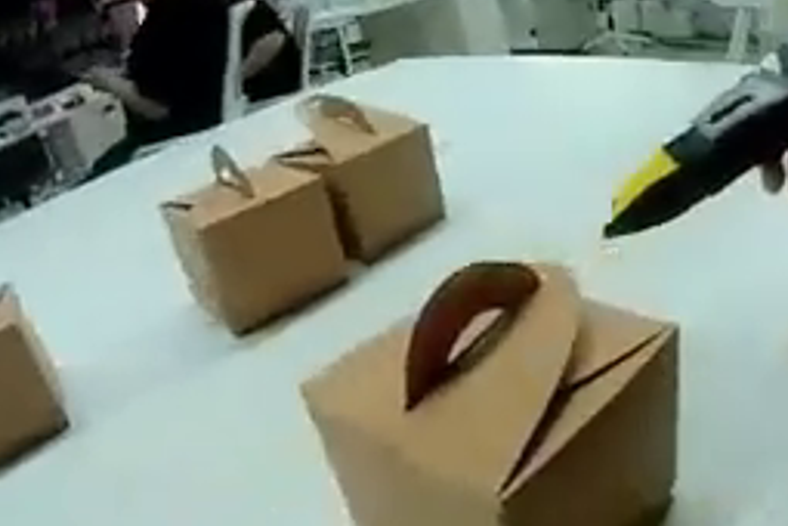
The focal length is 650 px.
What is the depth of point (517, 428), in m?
0.179
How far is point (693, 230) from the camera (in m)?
0.422
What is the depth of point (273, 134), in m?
1.001
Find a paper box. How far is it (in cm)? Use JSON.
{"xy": [258, 239], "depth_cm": 43.4}
